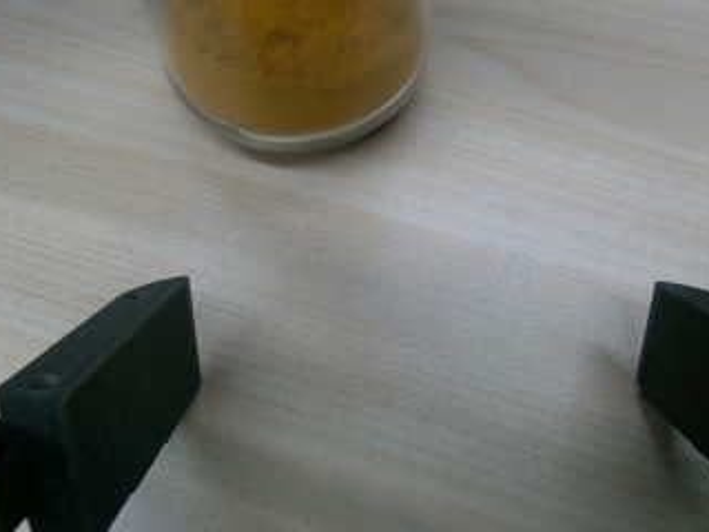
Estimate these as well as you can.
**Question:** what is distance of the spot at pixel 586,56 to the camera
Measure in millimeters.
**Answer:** 170 mm

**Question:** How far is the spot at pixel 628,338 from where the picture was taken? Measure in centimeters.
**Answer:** 11.9 cm

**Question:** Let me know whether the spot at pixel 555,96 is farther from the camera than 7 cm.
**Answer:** Yes

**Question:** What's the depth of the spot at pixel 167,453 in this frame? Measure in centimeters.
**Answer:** 10.6 cm

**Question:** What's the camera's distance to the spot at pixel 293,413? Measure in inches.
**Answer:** 4.4 in

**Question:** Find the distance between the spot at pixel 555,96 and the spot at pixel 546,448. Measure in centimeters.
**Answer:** 11.5 cm

